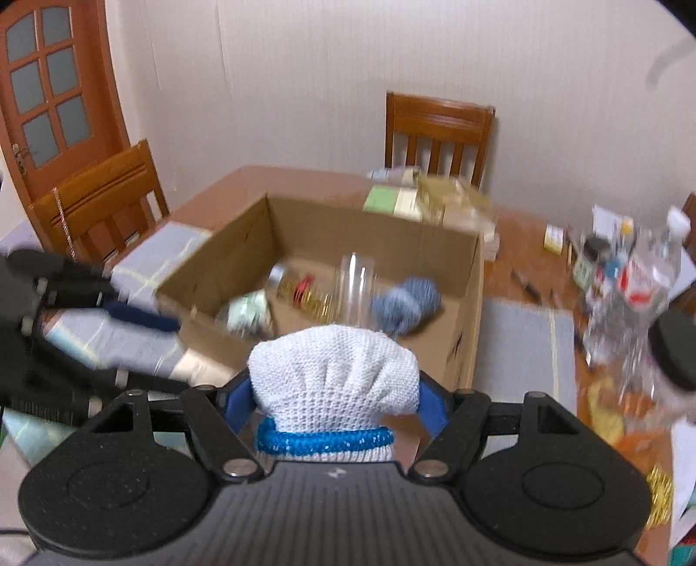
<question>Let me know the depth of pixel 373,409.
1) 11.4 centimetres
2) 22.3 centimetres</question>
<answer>1)</answer>
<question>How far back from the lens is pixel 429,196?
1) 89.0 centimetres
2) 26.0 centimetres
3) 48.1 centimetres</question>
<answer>3)</answer>
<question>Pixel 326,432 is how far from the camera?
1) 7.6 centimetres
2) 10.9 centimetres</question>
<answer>2)</answer>
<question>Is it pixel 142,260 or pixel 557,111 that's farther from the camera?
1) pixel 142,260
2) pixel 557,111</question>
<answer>2)</answer>
